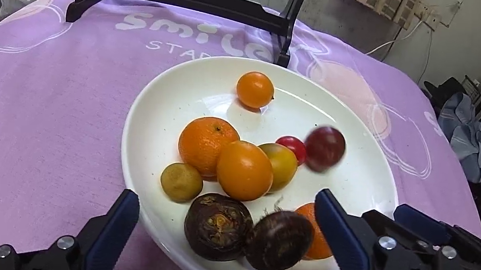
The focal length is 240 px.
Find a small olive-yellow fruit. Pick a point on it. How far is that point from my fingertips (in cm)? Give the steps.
Where the fingertips would meet: pixel (225, 191), depth: about 13.1 cm
Small olive-yellow fruit: pixel (181, 182), depth: about 15.2 cm
Forward = object depth - fingertip depth = 15.2 - 13.1 = 2.1 cm
Right of the fingertips: about -2.8 cm
Down from the fingertips: about 0.0 cm
Straight-line distance = sqrt(forward^2 + right^2 + down^2) = sqrt(2.1^2 + (-2.8)^2 + 0.0^2) = 3.5 cm
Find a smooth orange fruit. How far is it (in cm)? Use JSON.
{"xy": [244, 170], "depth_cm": 14.5}
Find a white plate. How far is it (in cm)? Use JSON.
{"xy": [158, 121], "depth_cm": 20.3}
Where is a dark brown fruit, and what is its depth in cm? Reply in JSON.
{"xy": [278, 240], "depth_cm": 11.6}
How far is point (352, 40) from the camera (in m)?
0.970
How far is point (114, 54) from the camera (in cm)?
26.1
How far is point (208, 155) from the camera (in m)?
0.166
